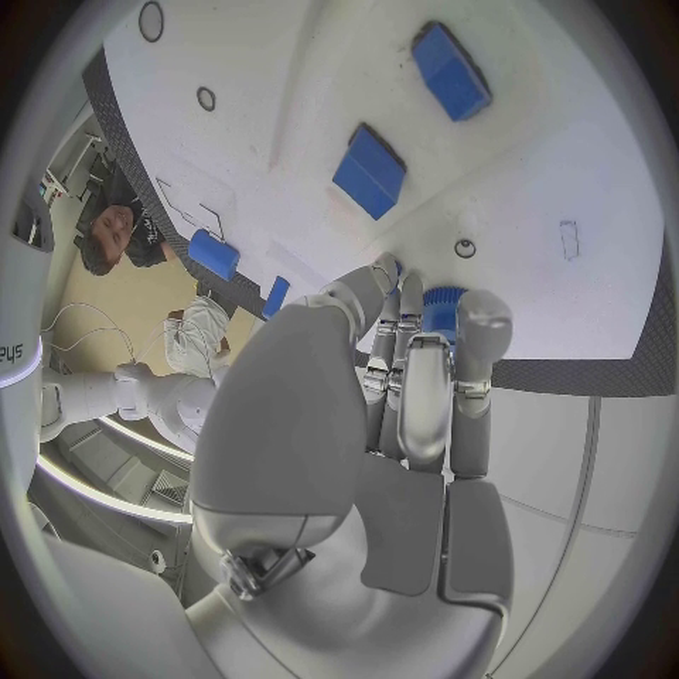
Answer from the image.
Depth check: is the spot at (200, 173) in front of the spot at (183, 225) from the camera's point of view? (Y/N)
Y.
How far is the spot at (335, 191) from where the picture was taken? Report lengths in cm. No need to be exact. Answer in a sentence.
From the look of it, the spot at (335, 191) is 9 centimeters from the camera.
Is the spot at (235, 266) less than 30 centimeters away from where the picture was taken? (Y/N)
Y.
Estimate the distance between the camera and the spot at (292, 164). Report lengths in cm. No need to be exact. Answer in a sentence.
From where the picture was taken, the spot at (292, 164) is about 8 centimeters away.
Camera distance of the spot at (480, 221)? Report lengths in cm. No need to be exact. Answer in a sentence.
From the viewpoint of this photo, the spot at (480, 221) is 7 centimeters away.
